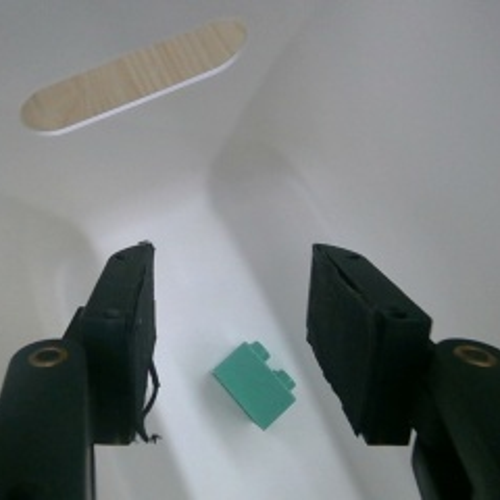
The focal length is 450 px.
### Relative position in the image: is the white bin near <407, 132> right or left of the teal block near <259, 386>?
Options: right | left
right

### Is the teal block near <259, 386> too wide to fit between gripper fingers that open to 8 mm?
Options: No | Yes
Yes

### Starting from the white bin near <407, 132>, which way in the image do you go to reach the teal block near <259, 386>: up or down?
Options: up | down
down

